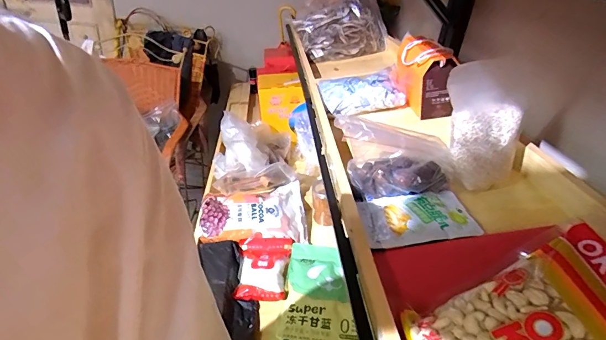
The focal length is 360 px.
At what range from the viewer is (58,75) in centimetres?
19.4

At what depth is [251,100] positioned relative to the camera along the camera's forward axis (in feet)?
6.958

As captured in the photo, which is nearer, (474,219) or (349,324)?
(474,219)

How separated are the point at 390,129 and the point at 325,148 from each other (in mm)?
169

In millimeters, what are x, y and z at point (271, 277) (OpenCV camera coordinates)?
(-79, 274, 920)

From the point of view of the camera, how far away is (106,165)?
211mm

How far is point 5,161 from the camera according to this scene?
0.544 feet

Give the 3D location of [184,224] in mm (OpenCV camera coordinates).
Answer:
(-96, 44, 295)

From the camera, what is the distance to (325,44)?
1228 mm

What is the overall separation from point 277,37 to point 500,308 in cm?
192.8

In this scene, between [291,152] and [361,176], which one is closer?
[361,176]

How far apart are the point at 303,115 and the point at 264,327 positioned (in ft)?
2.656

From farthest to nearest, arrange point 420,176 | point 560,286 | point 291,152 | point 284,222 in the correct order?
point 291,152 > point 284,222 > point 420,176 > point 560,286

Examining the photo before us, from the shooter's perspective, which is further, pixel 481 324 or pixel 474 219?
pixel 474 219

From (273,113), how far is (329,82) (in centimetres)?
58.3

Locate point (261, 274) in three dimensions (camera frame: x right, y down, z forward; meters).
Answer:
(-0.106, 0.267, 0.926)

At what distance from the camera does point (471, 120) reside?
52.1 centimetres

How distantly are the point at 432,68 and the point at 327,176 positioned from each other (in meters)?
0.365

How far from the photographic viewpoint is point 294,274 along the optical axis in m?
0.945

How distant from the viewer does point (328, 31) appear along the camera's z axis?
1251 mm

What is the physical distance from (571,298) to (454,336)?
0.099 metres

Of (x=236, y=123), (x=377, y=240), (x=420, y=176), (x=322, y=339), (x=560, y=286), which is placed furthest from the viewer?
(x=236, y=123)

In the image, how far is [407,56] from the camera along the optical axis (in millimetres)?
863
